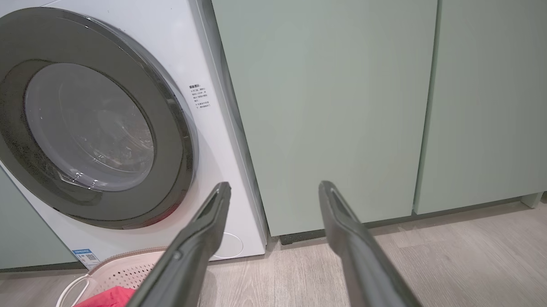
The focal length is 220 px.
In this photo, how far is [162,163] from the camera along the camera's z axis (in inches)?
19.73

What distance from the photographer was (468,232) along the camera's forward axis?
628 millimetres

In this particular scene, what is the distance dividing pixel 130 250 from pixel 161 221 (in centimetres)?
17.6

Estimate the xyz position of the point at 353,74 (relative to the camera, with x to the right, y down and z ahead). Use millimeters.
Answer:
(165, -163, 468)

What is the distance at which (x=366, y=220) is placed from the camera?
636 millimetres

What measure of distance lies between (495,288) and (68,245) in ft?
3.895

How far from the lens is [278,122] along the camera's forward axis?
1.663ft

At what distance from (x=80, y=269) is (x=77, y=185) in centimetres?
49.5

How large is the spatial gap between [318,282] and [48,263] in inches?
36.43

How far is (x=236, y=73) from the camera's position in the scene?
46.3 cm

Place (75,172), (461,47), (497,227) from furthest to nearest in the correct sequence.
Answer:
(497,227), (75,172), (461,47)

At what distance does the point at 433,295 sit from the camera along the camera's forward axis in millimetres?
487

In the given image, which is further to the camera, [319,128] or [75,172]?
[75,172]

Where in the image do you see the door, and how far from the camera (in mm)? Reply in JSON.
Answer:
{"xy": [173, 139], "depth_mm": 472}

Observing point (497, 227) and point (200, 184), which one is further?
point (497, 227)

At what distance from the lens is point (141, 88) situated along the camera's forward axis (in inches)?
17.08

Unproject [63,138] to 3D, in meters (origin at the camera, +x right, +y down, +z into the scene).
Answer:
(-0.528, -0.039, 0.543)

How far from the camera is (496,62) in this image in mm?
460
